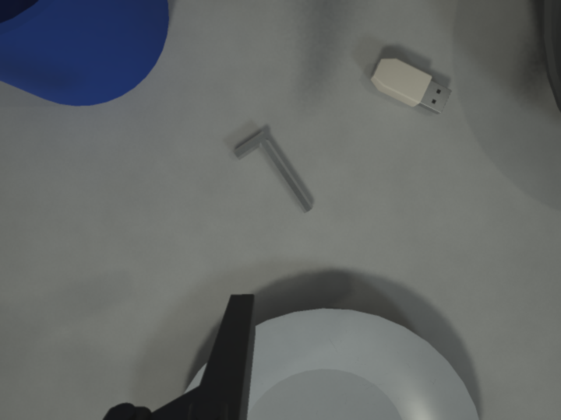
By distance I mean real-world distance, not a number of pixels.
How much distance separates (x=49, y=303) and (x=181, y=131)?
10.7cm

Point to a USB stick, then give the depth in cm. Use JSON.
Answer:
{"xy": [409, 85], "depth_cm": 18.9}

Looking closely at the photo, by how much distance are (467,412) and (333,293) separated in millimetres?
84

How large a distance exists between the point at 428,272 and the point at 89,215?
171 mm

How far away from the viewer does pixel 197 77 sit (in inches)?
7.68

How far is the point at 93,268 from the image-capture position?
19.7 centimetres

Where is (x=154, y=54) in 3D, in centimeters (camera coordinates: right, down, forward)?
(-5.9, -7.3, 18.8)

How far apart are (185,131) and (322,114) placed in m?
0.068

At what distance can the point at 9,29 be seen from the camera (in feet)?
0.373

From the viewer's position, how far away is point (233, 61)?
0.195 meters

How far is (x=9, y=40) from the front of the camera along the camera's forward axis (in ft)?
0.386

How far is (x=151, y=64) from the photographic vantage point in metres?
0.191

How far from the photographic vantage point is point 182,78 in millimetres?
195

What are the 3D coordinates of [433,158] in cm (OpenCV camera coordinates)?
(7.6, -2.6, 20.1)

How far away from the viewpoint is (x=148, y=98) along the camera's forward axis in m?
0.195
